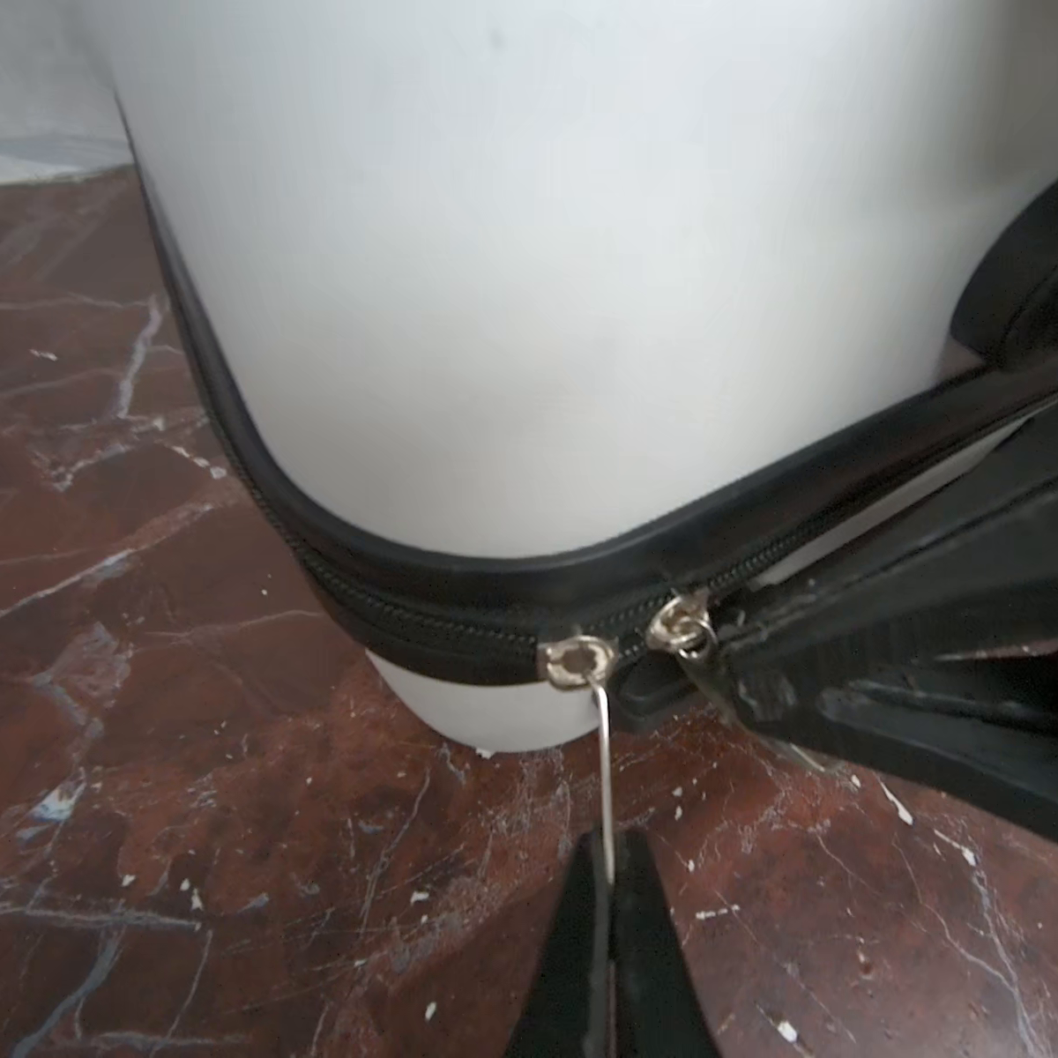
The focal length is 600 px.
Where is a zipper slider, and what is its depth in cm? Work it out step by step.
Pixel: (681, 633)
Edges: (643, 636), (712, 624)
Size in the image = √((712 - 643)² + (636 - 624)²) = 70 px
Real size ≈ 1.3 cm
Distance from the camera = focal length × real size / size in the image = 600 × 1.3 / 70 = 11.1 cm
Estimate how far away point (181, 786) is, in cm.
18.2
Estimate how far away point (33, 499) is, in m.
0.231
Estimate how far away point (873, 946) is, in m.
0.180
